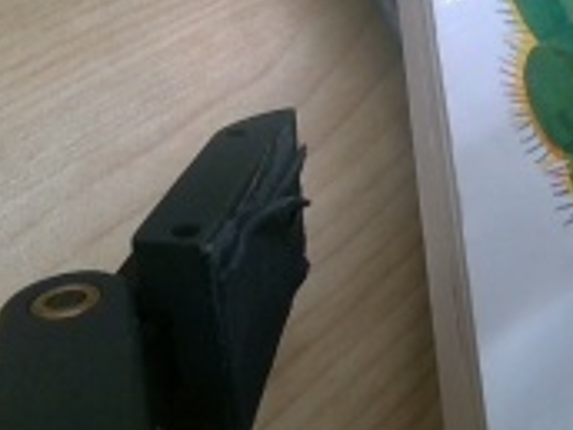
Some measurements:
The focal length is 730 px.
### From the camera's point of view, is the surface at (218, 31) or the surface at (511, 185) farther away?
the surface at (218, 31)

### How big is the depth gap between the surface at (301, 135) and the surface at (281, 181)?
0.063 meters

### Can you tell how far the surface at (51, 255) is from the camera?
0.140 meters

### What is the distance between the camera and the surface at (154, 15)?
0.150 meters

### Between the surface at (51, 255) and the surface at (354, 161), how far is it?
0.059 meters

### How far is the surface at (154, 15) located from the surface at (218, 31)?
0.013 meters

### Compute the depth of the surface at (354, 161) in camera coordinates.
0.152 meters

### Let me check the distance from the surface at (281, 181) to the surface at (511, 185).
0.033 meters

